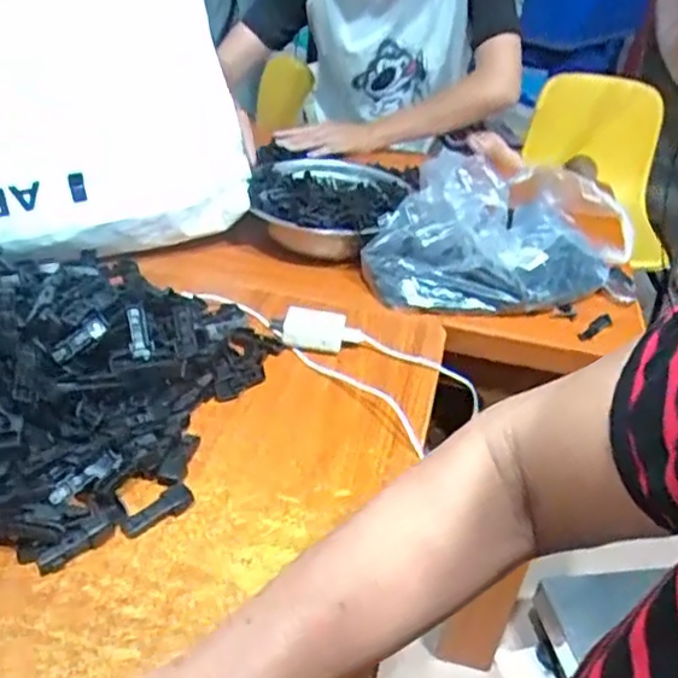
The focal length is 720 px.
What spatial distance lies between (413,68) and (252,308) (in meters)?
0.730

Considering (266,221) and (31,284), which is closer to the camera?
(31,284)

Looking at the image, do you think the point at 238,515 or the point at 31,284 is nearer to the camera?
the point at 238,515

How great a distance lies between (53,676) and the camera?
0.395 m

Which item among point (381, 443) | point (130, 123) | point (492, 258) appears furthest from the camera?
point (130, 123)

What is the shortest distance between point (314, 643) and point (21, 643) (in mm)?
187

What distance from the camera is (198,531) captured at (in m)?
0.486

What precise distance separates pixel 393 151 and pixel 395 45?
0.750 ft

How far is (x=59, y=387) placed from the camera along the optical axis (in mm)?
529

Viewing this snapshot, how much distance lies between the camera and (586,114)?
2010 mm

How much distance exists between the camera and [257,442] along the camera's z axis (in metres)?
0.569

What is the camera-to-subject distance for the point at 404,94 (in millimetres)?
1292

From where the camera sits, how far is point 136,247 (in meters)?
0.764

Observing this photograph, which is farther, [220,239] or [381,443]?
[220,239]

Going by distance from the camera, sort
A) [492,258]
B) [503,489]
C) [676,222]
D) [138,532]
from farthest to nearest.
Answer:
[676,222] > [492,258] > [138,532] > [503,489]

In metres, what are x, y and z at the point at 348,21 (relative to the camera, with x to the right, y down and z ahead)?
(0.016, -0.570, 1.292)

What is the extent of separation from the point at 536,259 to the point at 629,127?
143.8 cm

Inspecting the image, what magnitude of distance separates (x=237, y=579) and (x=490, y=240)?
1.461 ft

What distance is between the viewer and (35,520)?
46.1 centimetres

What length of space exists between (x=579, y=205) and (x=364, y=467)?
49.1cm

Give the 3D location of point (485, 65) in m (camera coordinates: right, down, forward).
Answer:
(0.227, -0.424, 1.117)

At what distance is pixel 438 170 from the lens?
804mm

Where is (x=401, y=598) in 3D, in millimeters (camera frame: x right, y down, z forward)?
(30, 125, 347)
